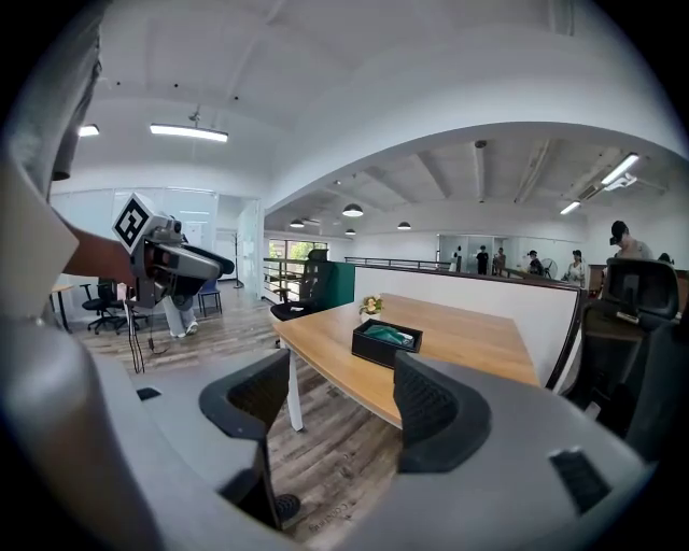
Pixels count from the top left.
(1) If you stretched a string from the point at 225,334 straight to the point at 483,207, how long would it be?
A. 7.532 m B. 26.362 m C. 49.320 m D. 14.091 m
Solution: A
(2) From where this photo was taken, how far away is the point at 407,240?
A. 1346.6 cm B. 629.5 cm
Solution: B
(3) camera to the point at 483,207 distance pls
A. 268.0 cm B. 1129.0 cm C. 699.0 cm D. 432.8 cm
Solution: D
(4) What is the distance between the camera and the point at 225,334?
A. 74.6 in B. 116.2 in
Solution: A
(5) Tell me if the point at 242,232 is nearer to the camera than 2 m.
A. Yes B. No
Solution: B
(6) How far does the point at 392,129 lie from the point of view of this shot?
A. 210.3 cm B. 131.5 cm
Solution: B
